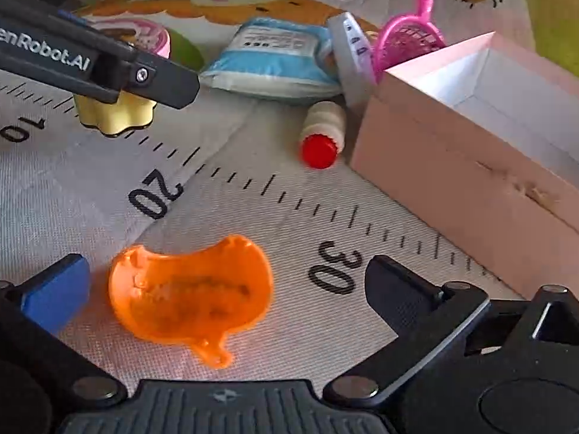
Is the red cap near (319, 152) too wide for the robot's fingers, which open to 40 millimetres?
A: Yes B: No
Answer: B: No
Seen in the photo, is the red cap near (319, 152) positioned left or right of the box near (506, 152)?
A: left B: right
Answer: A: left
